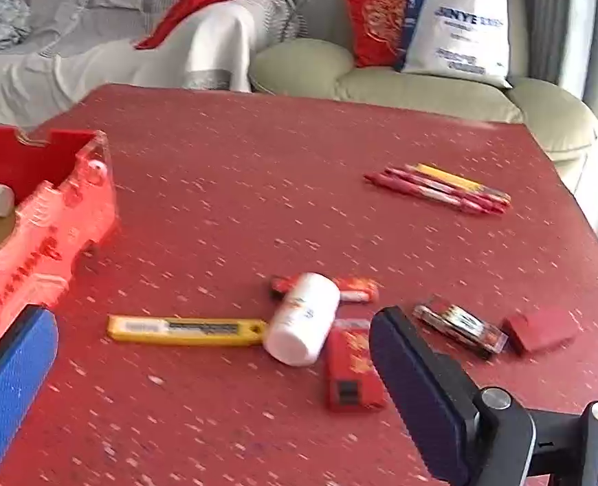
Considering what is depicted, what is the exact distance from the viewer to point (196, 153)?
0.484m

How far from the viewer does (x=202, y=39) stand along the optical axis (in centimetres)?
101.9

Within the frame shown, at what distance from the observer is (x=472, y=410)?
0.076 metres

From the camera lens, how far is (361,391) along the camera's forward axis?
0.239m

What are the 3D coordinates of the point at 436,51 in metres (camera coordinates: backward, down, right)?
(-1.050, -0.508, 0.404)

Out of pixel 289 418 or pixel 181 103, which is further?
pixel 181 103

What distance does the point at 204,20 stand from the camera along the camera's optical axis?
1.018 metres

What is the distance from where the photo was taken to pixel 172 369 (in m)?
0.251

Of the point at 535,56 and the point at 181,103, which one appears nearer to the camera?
the point at 181,103

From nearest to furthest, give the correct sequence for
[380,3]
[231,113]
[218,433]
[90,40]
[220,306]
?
[218,433] → [220,306] → [231,113] → [380,3] → [90,40]

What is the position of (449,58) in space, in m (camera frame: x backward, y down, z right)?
(-1.043, -0.486, 0.436)

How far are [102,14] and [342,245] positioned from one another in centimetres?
178.7

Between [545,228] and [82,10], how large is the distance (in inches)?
78.01

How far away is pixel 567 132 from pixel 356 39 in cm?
75.4

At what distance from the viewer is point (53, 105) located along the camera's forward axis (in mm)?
1230

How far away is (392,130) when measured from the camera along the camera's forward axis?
570 mm

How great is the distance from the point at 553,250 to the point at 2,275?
1.512ft

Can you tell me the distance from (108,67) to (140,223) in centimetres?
105.7

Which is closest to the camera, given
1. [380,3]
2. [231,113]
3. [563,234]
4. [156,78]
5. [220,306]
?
[220,306]

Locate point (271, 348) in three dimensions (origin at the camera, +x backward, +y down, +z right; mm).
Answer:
(-259, 66, -16)

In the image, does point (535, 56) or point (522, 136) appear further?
point (535, 56)

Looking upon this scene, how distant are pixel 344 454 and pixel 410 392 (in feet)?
0.492

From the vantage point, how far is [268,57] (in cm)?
106.8
